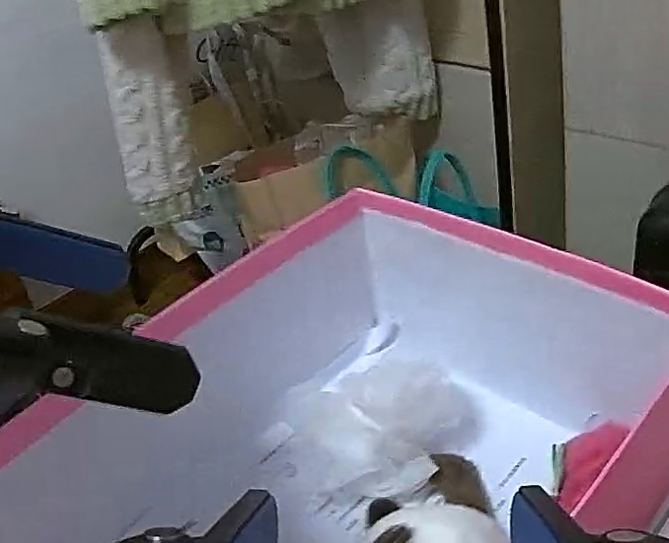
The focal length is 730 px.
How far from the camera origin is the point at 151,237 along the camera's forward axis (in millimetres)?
1732

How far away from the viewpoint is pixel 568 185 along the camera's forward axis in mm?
1120

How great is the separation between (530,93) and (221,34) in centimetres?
71.0

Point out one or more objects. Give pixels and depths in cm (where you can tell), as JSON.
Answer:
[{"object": "pink box", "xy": [658, 404], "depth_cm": 24.9}, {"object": "pink strawberry plush", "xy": [589, 448]}]

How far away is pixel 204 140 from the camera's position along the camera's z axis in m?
1.535

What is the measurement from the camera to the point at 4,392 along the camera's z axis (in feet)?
0.482

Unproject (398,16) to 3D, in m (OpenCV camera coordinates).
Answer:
(0.104, -0.444, 1.227)

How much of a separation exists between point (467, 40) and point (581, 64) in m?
0.295

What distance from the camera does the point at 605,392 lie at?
339mm

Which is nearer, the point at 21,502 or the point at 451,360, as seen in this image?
the point at 21,502

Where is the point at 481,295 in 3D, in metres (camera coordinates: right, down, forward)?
(0.075, 0.012, 0.375)

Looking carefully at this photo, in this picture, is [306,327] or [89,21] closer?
[306,327]

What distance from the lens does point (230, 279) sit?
13.99 inches

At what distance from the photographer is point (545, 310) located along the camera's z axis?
34.6cm

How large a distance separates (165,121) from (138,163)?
0.077 metres

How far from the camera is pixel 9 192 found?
1.505 m

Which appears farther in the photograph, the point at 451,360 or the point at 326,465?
the point at 451,360

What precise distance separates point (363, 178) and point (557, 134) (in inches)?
13.36
